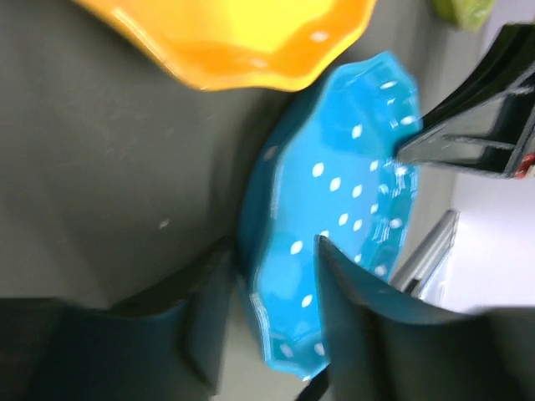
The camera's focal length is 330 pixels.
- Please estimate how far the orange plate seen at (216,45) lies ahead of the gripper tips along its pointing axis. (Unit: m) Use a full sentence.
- The along-axis distance from the fingertips to the orange plate seen at (216,45) works out to 0.03 m.
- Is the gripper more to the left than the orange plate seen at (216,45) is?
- no
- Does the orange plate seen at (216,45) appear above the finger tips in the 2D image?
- Yes.
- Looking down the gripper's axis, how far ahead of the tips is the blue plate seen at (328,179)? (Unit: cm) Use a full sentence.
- The gripper's remaining advance to be level with the blue plate seen at (328,179) is 5 cm.
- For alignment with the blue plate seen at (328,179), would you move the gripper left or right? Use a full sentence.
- The blue plate seen at (328,179) is positioned to the gripper's right.
